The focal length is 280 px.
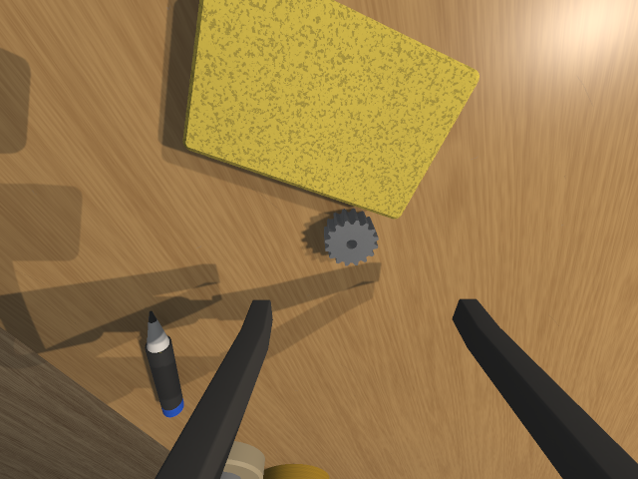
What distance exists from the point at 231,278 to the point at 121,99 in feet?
0.375

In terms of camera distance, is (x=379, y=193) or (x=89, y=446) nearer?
(x=379, y=193)

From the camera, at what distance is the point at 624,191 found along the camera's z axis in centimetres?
16.5

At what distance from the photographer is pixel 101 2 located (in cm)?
11.5

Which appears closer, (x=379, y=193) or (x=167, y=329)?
(x=379, y=193)

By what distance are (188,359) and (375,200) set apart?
8.03 inches

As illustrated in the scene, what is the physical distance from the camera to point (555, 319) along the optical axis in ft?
0.725

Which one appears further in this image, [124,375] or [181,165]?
[124,375]

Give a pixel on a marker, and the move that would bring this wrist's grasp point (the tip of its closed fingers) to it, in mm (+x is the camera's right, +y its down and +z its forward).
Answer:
[163, 368], offset (-140, 60, 65)

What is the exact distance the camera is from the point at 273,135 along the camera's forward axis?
121 millimetres

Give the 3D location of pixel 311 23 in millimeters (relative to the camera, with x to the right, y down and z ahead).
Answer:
(-3, -77, 101)

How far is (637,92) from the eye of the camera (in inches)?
5.43

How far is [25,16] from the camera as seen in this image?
11.7 cm

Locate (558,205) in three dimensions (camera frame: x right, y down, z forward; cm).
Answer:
(14.2, -2.0, 16.9)

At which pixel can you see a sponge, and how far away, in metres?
[321,99], 0.114 metres

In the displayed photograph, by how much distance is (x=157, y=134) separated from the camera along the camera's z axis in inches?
5.61

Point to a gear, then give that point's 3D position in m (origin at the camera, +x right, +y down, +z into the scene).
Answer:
(348, 232), at (0.016, -0.004, 0.157)

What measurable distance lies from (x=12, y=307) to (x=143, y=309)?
89mm

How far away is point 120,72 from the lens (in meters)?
0.128

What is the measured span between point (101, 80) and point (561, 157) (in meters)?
0.233
